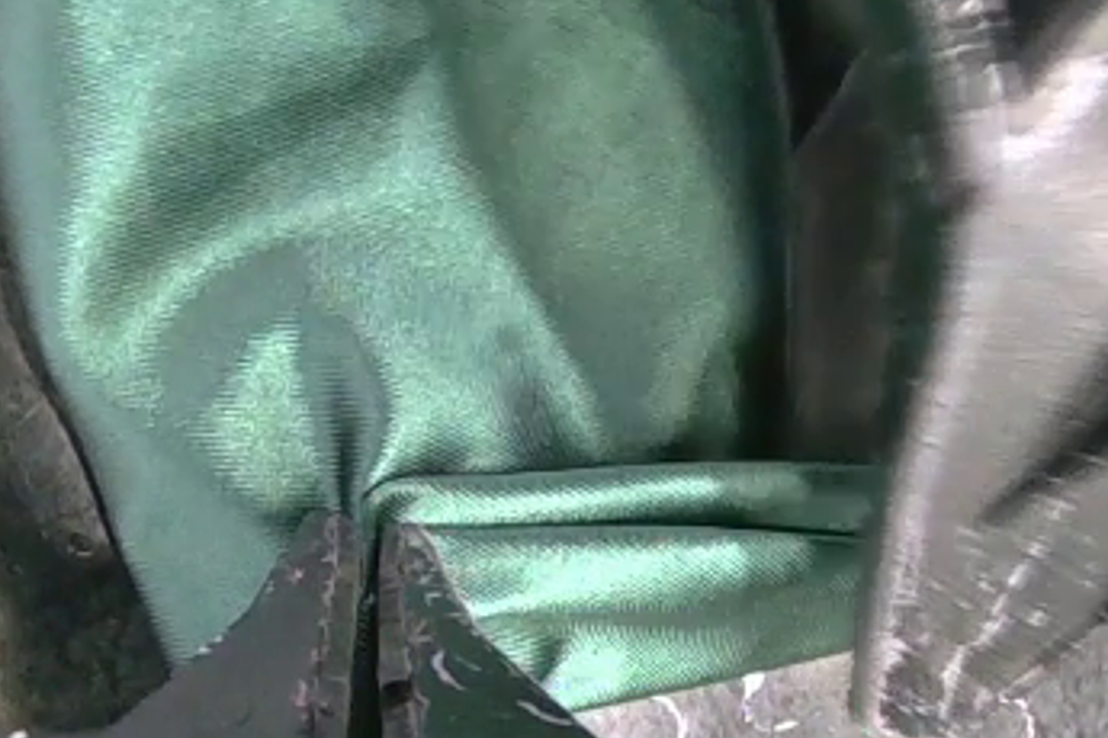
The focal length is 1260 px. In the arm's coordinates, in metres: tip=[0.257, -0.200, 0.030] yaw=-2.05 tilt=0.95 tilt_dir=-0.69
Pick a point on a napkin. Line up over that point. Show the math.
Napkin: at (393, 158)
Going straight down, the gripper lands at: (380, 555)
Offset right in the image ~ 0.004 m
Offset up in the image ~ 0.051 m
Image right, in the arm's axes = (cos(yaw), sin(yaw)) = (cos(-2.05), sin(-2.05)) = (-0.461, -0.887)
Image up, in the arm's axes = (-sin(yaw), cos(yaw)) = (0.887, -0.461)
Move = offset right * image right + offset up * image up = 0.004 * (-0.461, -0.887) + 0.051 * (0.887, -0.461) = (0.043, -0.027) m
Target = tip + move = (0.257, -0.200) + (0.043, -0.027) = (0.300, -0.227) m
Distance to move = sqrt(0.043**2 + (-0.027)**2) = 0.051 m
Lined up before the move (within 0.02 m)? 0.051 >= 0.02, so no
